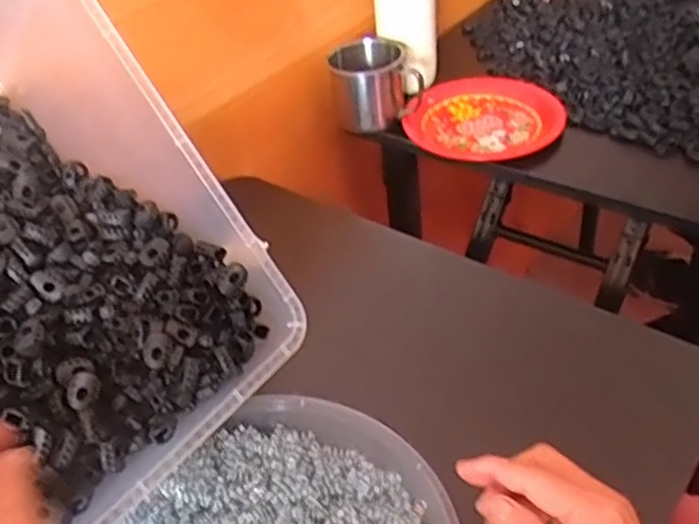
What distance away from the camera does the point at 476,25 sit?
3.183 ft

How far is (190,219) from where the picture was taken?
0.47 metres

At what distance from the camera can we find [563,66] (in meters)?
0.82

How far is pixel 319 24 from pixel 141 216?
1.431ft

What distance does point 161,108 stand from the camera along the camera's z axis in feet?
1.42

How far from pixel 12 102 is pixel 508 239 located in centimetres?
57.4

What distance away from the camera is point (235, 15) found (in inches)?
27.78

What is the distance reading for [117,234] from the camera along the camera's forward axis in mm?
469

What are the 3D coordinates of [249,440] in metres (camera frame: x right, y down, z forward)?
(-0.066, 0.117, 0.459)

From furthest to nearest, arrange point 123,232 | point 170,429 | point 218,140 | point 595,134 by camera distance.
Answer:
point 218,140
point 595,134
point 123,232
point 170,429

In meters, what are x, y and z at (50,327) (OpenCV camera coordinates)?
(-0.181, 0.040, 0.425)

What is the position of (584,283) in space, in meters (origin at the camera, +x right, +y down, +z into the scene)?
(0.278, 0.025, 0.828)

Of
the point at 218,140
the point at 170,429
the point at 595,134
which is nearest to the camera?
the point at 170,429

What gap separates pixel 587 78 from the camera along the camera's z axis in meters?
0.80

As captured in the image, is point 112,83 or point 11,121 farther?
point 11,121

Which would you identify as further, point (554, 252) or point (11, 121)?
point (554, 252)

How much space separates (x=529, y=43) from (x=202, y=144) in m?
0.43

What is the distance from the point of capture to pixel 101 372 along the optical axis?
16.98 inches

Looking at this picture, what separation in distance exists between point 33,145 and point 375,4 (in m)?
0.44

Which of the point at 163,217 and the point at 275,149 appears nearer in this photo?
the point at 163,217

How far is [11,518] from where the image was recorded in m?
0.25

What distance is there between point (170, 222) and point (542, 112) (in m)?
0.47

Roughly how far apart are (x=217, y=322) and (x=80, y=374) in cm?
8.9
